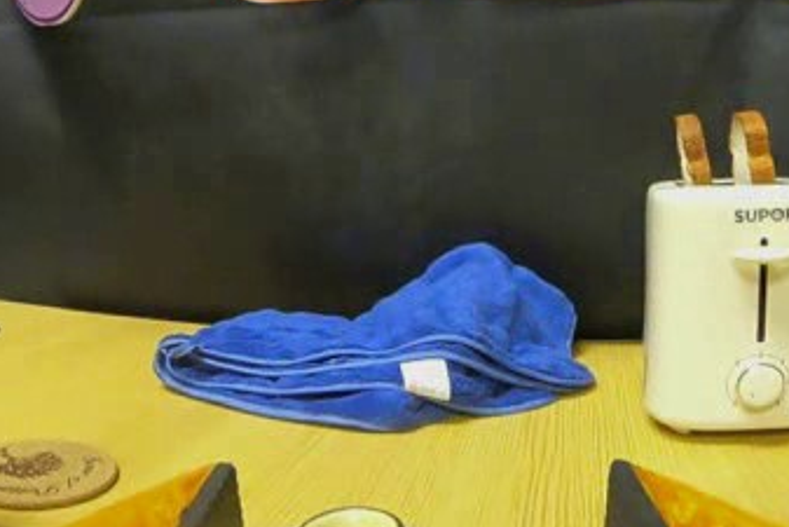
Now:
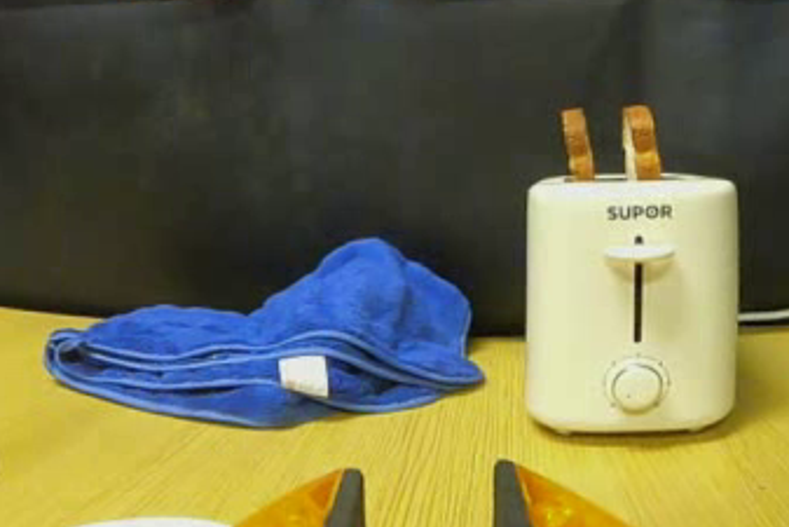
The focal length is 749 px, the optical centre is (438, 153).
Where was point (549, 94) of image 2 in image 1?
[655, 100]
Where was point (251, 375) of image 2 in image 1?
[372, 380]
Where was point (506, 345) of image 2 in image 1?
[613, 347]
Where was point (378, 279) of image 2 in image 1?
[489, 284]
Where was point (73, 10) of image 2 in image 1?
[174, 16]
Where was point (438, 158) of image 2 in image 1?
[546, 163]
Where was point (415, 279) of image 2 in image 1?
[523, 283]
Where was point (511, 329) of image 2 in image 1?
[619, 331]
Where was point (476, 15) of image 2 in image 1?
[583, 21]
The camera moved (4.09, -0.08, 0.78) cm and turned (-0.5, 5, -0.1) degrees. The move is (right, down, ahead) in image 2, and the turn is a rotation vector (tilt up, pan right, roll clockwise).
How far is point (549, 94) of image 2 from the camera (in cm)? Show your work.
Same point in image 1: (655, 100)
Lens distortion: too large to triangulate
Depth by eye ≈ 67.4 cm
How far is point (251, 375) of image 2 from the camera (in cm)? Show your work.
Same point in image 1: (372, 380)
Lens distortion: too large to triangulate
Depth by eye ≈ 49.6 cm
